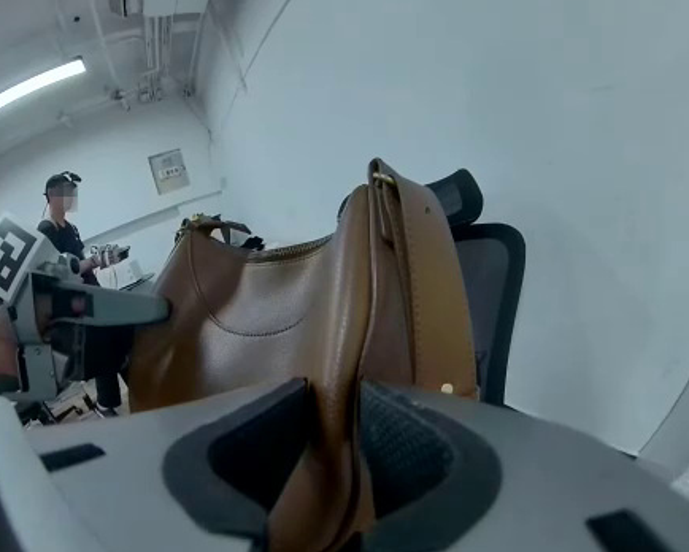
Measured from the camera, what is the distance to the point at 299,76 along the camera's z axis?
1002mm

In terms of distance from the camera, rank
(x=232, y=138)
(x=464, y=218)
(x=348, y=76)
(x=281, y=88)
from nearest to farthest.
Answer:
(x=464, y=218) < (x=348, y=76) < (x=281, y=88) < (x=232, y=138)

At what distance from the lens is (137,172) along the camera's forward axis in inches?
91.27

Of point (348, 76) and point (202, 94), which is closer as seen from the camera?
point (348, 76)

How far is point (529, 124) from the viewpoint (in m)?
0.452

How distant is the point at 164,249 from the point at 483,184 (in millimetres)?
3535

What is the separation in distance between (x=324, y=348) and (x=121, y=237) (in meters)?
3.682

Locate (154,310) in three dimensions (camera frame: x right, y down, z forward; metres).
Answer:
(-0.165, 0.031, 0.174)

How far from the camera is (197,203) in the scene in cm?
289.3

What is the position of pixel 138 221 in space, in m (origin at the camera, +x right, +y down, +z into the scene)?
(-2.673, -0.691, 2.471)

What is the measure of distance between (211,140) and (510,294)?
3.522 meters

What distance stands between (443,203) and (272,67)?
56.02 inches

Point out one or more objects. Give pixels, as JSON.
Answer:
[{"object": "bag", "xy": [248, 322]}, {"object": "strap", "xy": [437, 297]}]

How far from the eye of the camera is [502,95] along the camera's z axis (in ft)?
1.523

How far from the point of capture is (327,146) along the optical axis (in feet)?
3.558

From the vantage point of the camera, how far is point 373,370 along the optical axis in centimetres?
10.7

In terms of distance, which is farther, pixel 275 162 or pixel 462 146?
pixel 275 162

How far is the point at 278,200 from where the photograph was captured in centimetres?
175.4
